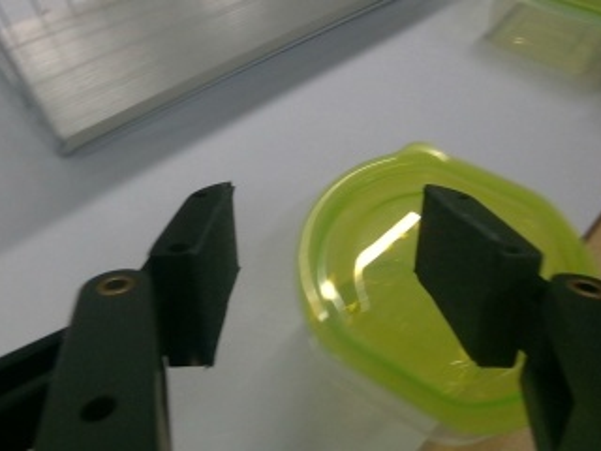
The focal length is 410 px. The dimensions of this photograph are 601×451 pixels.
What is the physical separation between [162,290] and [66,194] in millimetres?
190

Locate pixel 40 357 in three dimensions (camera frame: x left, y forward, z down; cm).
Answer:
(4.5, 7.0, 2.3)

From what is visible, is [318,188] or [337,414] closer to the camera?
[337,414]

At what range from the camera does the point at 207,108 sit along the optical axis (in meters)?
0.284

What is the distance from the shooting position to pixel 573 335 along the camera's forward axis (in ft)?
0.204

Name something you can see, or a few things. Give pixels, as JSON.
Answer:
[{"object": "round yellow-green container", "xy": [429, 303]}]

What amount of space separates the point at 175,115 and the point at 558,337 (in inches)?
10.41

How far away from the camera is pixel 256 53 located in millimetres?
306

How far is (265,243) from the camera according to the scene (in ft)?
0.715

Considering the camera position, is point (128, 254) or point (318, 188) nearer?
point (128, 254)

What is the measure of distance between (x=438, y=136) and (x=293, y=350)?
17.6 centimetres

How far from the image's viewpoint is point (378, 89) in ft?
0.993

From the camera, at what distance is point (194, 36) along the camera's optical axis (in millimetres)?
313

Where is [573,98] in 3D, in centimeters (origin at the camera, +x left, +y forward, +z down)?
(-20.6, 30.4, -9.6)

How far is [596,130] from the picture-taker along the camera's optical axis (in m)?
0.284

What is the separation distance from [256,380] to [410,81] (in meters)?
0.244

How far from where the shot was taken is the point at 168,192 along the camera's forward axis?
0.236 metres

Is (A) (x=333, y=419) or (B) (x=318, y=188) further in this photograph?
(B) (x=318, y=188)
